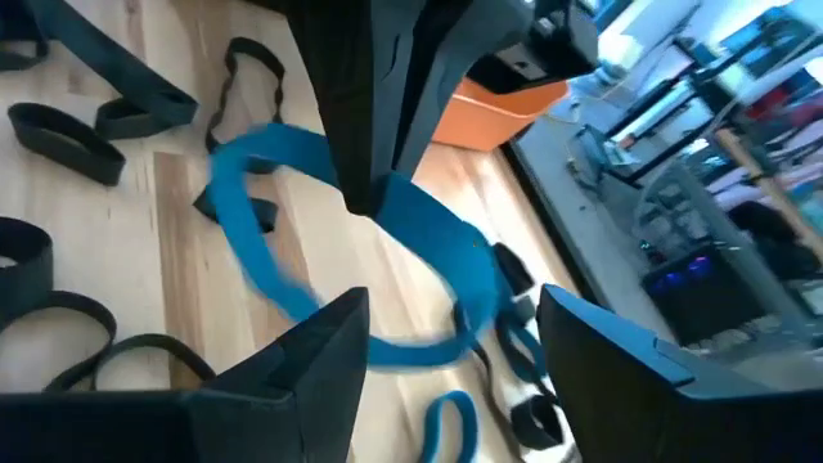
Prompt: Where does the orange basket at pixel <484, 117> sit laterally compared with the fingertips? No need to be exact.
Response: Right by 6 centimeters

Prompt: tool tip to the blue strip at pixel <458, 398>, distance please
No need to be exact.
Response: 20 centimeters

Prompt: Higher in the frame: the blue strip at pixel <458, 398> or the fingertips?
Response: The fingertips

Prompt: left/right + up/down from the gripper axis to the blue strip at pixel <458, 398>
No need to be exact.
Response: Right by 2 centimeters and down by 15 centimeters

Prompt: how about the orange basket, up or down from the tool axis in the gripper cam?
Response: Up

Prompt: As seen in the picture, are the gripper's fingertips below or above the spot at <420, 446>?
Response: Above

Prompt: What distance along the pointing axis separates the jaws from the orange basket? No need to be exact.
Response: 37 centimeters

